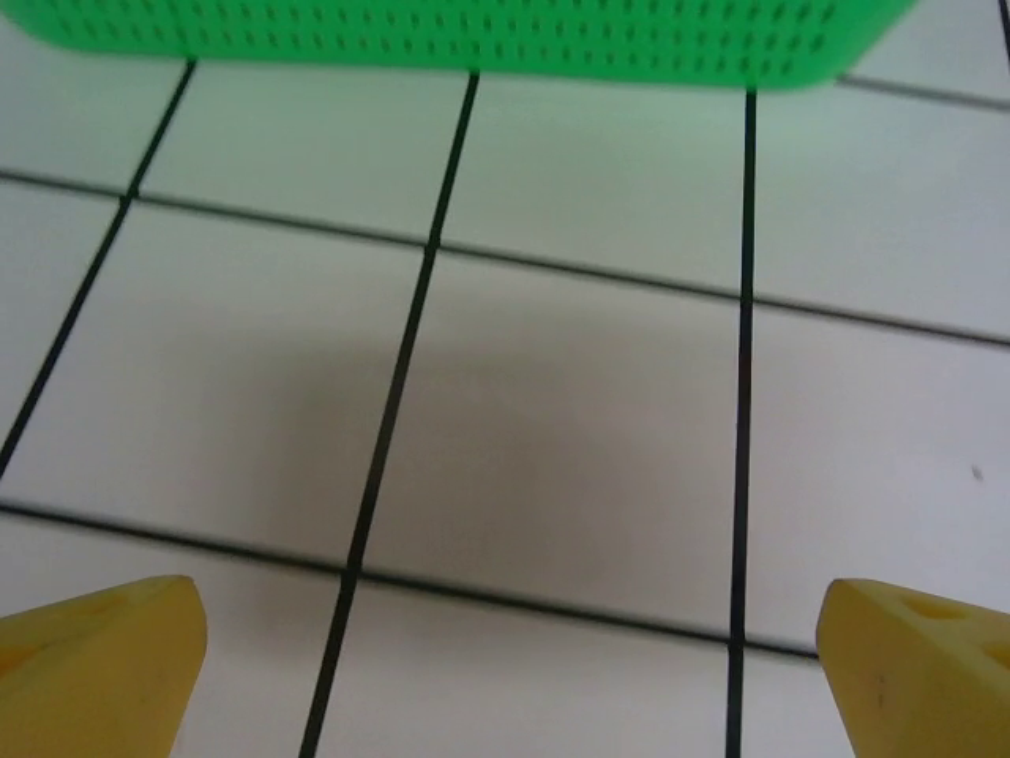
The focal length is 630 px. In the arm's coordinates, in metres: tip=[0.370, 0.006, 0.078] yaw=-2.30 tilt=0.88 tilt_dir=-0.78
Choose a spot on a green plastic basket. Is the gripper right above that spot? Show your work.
Green plastic basket: at (444, 41)
Where the gripper would land: (493, 630)
Offset right in the picture ≈ -0.019 m
Offset up in the picture ≈ 0.179 m
Picture right, in the arm's axes = (cos(yaw), sin(yaw)) = (cos(-2.30), sin(-2.30)) = (-0.666, -0.746)
Picture up, in the arm's axes = (-sin(yaw), cos(yaw)) = (0.746, -0.666)
Move = offset right × picture right + offset up × picture up = -0.019 × (-0.666, -0.746) + 0.179 × (0.746, -0.666) = (0.146, -0.105) m
Goal = tip + move = (0.370, 0.006) + (0.146, -0.105) = (0.516, -0.099) m
Length of the move = √(0.146² + (-0.105)²) = 0.180 m
Lined up (within 0.02 m)? 0.180 ≥ 0.02, so no
